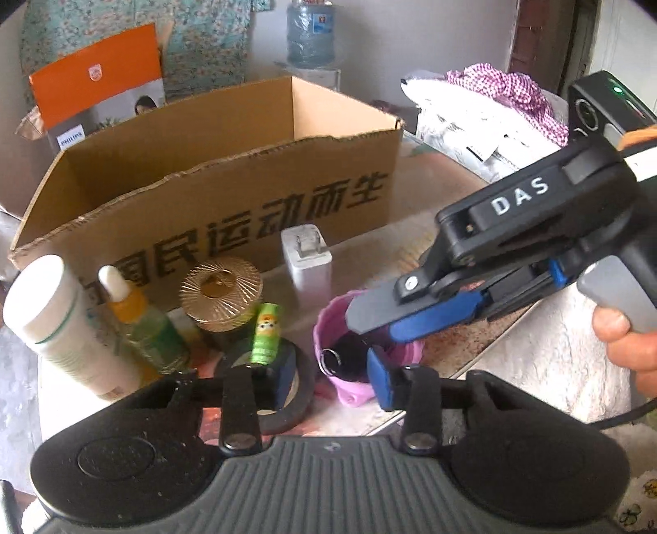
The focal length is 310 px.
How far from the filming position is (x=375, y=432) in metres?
0.18

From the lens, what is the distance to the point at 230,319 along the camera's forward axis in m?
0.19

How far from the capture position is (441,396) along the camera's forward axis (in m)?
0.09

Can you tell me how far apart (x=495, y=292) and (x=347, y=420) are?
4.89 inches

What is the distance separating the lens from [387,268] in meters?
0.28

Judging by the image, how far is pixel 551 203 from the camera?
80mm

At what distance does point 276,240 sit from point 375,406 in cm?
15.2

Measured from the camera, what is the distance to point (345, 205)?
0.865 feet

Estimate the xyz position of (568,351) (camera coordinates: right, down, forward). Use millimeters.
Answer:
(238, 71, 233)

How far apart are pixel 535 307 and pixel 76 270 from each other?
392 millimetres

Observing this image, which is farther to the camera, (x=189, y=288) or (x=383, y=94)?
(x=383, y=94)

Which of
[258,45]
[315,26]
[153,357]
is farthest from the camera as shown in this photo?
[258,45]

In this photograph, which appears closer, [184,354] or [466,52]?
[184,354]

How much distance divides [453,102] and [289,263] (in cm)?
57.6

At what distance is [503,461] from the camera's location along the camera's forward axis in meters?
0.05

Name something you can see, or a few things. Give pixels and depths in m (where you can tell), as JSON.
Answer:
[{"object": "gold-lidded jar", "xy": [221, 287], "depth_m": 0.199}, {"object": "small green tube", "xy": [266, 338], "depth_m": 0.191}, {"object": "black tape roll", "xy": [302, 396], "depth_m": 0.185}, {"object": "metal ring", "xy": [330, 360]}, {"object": "water jug", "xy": [310, 37]}, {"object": "white bottle", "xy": [53, 321]}]

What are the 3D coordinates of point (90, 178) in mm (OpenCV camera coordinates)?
(-309, -130, 287)

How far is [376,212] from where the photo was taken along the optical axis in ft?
0.97
